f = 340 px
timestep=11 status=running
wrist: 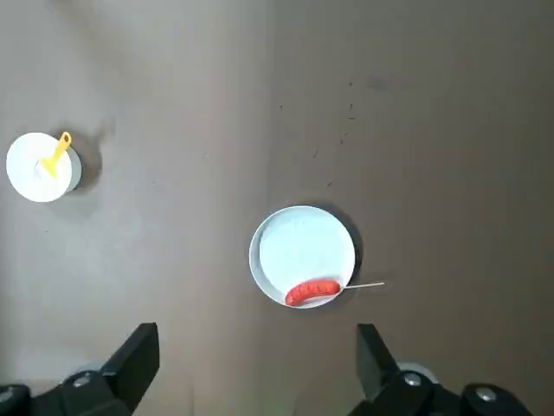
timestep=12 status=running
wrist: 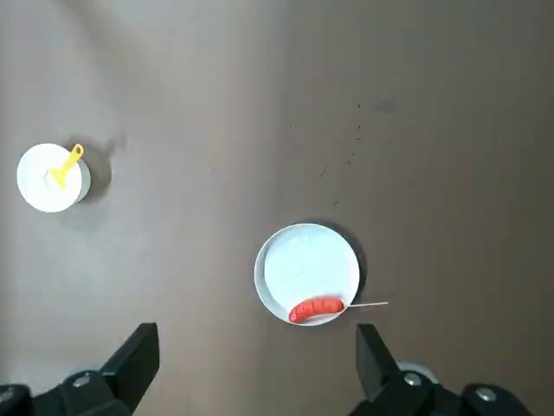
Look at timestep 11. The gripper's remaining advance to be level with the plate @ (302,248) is 43.7 cm.
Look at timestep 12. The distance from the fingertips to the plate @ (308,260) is 44.9 cm.
